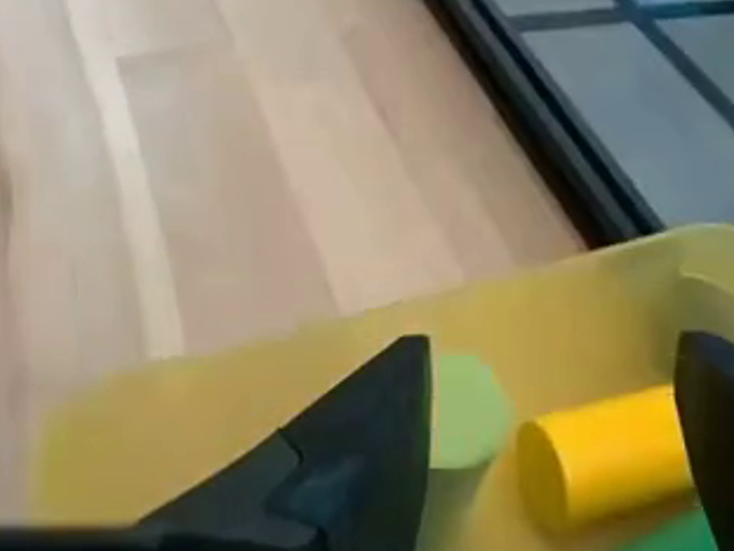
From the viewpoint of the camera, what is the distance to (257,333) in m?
0.251

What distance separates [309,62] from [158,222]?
11.0 centimetres

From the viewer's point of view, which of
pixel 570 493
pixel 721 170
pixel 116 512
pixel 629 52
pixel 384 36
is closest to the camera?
pixel 116 512

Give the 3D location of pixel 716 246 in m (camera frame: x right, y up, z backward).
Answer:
(0.098, 0.008, -0.205)

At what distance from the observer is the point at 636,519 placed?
216 millimetres

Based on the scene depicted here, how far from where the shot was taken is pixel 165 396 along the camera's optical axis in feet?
0.556

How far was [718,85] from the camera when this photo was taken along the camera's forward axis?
1.946 meters

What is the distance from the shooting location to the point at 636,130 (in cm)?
177.7

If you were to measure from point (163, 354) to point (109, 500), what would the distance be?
8.3 cm

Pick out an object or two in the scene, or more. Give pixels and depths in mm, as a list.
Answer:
- yellow block (601, 460): 202 mm
- yellow bin (196, 417): 173 mm

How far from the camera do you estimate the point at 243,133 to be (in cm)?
31.0

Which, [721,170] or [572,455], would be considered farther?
[721,170]

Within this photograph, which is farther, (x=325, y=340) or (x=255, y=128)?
(x=255, y=128)

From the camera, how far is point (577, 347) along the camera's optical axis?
0.732ft

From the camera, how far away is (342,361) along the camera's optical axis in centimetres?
18.3

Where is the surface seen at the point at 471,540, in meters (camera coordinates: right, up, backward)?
(0.029, -0.073, -0.211)

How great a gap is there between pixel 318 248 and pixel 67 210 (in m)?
0.085

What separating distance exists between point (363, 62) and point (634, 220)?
0.143 metres
